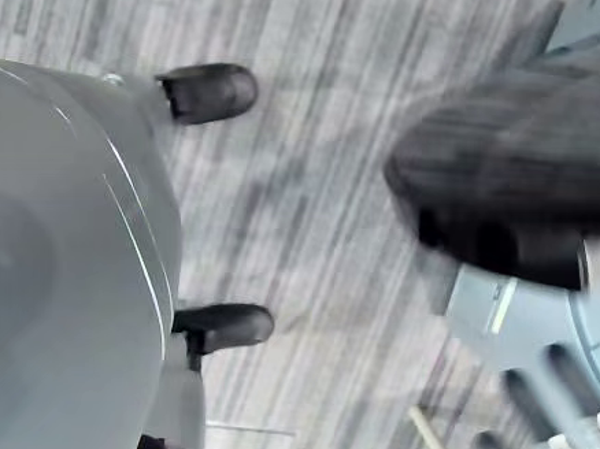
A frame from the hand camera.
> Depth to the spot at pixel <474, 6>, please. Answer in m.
Looks like 0.596 meters.
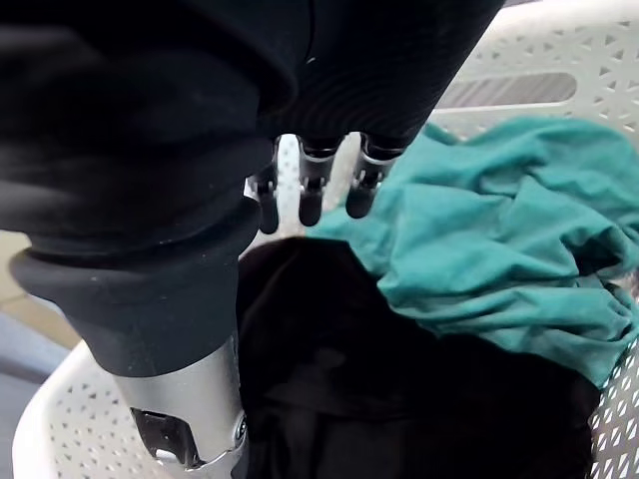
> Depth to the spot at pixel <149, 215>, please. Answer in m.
Looks like 0.047 meters.
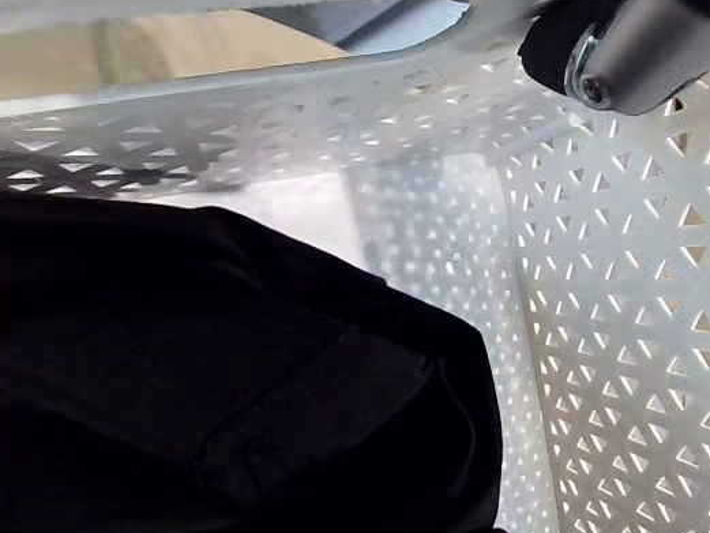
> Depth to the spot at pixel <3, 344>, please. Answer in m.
Looks like 0.071 meters.
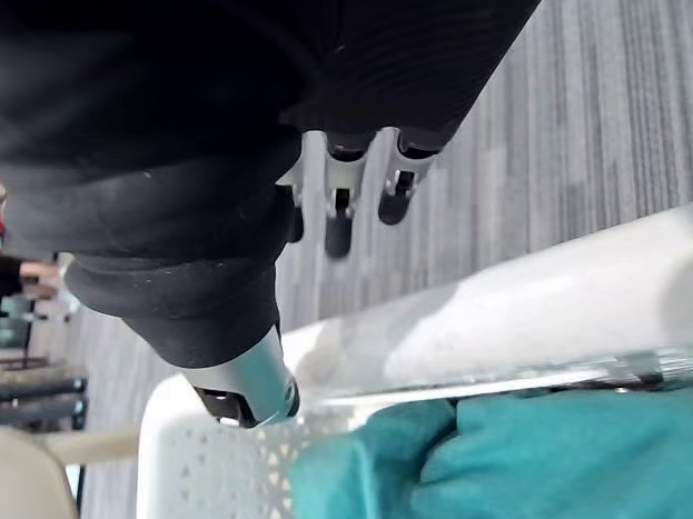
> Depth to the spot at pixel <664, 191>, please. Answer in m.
Looks like 0.480 meters.
